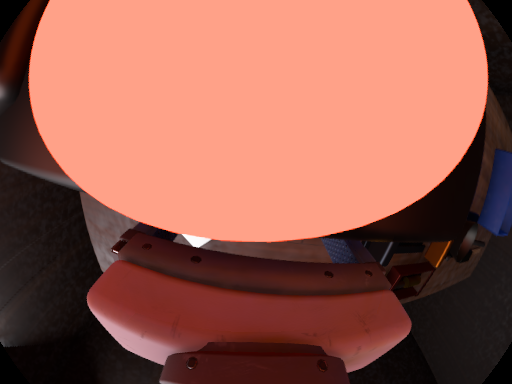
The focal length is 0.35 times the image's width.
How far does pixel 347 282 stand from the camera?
0.213 ft

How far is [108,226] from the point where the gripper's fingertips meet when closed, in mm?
428

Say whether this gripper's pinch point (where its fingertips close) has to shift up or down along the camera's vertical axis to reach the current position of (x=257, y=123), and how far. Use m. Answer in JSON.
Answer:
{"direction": "up", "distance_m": 0.019}

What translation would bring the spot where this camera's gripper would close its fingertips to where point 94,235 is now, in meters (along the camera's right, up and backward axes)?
(-0.486, -0.122, -0.160)

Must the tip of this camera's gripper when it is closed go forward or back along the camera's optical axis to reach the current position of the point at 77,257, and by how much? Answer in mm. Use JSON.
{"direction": "forward", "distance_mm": 914}

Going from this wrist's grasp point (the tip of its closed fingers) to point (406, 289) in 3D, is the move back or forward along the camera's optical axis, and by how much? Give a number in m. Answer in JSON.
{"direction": "forward", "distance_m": 0.197}

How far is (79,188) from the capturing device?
6.9 cm

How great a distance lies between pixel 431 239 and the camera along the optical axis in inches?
2.92

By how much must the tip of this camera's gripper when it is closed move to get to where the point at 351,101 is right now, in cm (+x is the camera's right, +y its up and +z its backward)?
(1.5, 2.4, 18.1)

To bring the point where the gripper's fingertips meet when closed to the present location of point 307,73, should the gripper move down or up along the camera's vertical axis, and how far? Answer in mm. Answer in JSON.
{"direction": "up", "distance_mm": 28}

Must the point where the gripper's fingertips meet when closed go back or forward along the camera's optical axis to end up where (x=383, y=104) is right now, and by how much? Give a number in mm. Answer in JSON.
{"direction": "back", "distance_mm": 182}

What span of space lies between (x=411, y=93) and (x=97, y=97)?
7.2 cm

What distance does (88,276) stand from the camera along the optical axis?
1.250m

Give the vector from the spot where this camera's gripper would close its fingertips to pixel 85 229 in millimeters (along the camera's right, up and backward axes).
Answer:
(-1861, -401, -1076)

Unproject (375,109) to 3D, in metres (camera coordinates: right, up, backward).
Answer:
(0.023, 0.016, -0.027)

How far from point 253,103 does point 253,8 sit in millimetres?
21

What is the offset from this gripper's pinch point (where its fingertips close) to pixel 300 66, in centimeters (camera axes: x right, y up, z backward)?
(0.5, 3.0, 18.3)

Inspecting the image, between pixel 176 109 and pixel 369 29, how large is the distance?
0.044 m

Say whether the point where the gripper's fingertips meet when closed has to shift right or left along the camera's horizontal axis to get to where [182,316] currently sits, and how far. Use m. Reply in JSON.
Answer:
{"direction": "left", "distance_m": 0.025}

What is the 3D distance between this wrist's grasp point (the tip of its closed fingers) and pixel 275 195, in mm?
176
